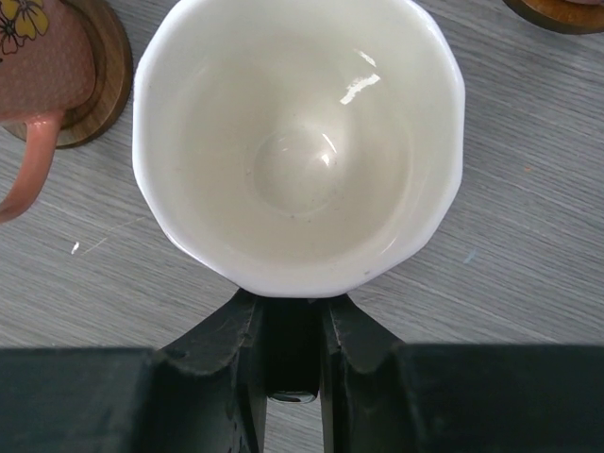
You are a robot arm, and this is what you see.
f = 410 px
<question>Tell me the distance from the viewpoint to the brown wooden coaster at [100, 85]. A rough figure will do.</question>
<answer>0.22 m.</answer>
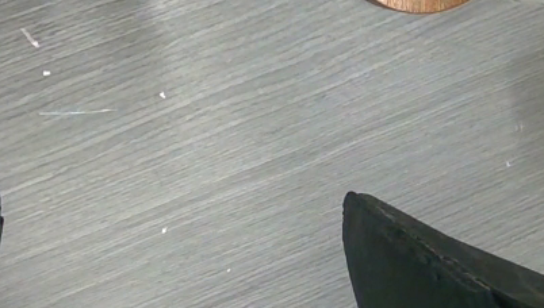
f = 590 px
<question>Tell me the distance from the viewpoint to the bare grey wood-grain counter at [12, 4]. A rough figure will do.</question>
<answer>0.24 m.</answer>
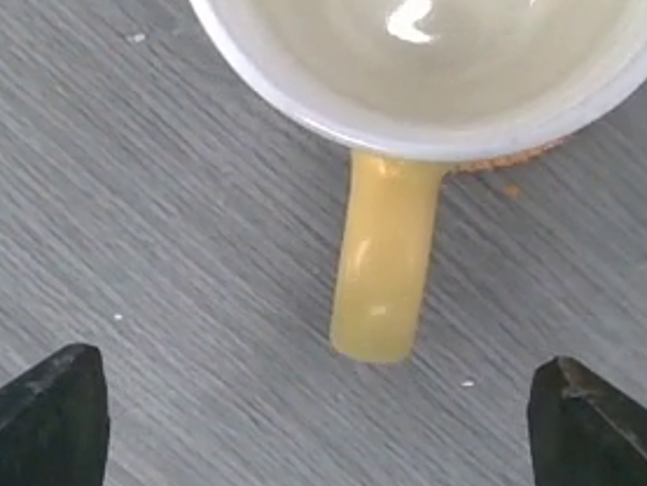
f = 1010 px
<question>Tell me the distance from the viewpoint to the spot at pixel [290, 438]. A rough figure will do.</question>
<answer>0.27 m.</answer>
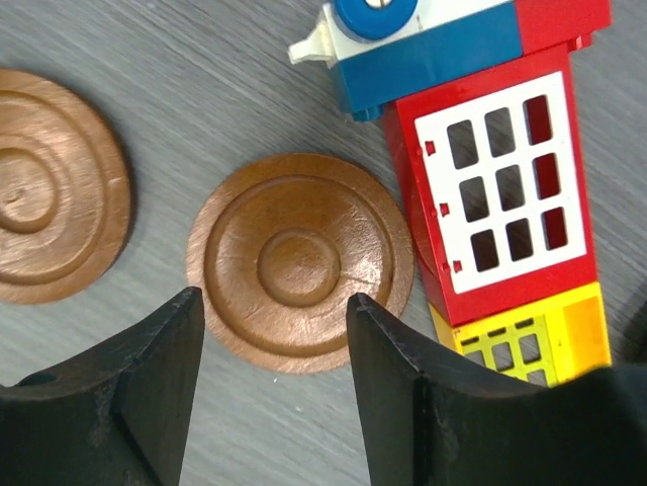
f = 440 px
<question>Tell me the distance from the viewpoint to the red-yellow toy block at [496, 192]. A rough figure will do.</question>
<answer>0.17 m.</answer>
